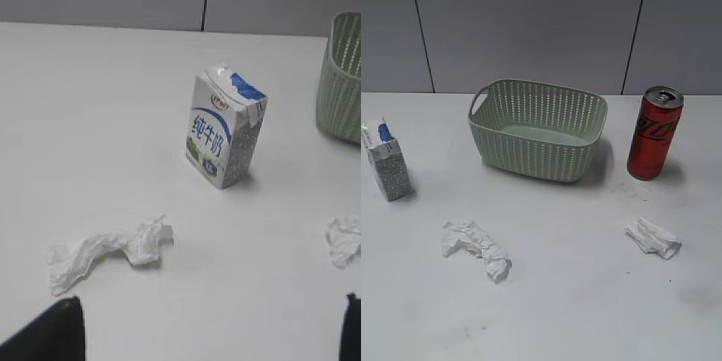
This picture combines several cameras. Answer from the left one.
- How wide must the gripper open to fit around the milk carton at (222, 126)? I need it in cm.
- 7.0 centimetres
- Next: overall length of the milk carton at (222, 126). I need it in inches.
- 4.4 inches
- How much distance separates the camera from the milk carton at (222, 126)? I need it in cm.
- 41.2 centimetres
